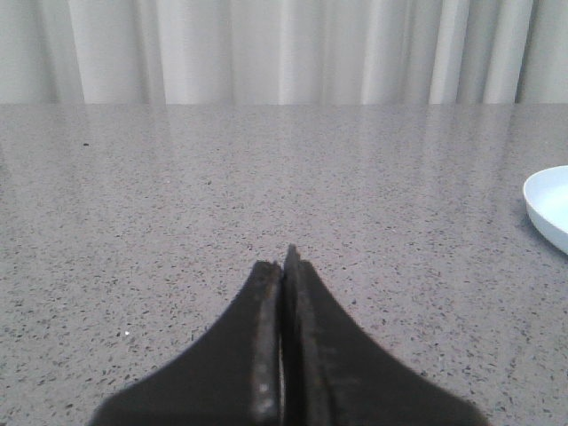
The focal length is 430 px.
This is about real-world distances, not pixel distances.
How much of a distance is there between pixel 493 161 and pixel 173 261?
33.8 cm

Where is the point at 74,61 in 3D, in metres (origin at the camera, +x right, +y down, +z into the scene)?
(-0.324, -0.203, 0.676)

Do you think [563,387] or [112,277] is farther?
[112,277]

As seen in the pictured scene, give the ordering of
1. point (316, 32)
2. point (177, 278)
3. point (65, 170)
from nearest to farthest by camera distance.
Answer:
point (177, 278) < point (65, 170) < point (316, 32)

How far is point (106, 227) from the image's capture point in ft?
1.061

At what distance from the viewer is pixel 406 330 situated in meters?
0.222

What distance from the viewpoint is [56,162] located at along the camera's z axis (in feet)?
1.476

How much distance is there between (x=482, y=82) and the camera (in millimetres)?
700

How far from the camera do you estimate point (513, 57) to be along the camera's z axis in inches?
26.50

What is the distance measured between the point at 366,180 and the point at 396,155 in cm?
8.2

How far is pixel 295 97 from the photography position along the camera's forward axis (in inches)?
27.37

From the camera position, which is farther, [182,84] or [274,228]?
[182,84]

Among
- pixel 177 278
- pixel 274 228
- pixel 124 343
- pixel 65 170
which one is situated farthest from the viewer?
pixel 65 170

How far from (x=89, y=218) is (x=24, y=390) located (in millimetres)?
164

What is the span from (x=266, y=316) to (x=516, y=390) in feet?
0.521

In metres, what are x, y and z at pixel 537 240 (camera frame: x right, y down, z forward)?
(0.174, 0.032, 0.302)

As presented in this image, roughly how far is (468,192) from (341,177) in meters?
0.110

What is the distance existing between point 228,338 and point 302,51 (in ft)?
2.117

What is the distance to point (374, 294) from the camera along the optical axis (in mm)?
249

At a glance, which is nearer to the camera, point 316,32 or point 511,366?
point 511,366

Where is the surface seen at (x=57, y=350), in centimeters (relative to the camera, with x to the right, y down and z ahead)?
(-10.9, 7.5, 21.1)

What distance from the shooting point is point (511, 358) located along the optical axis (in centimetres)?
20.5

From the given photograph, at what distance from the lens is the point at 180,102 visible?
69.7cm
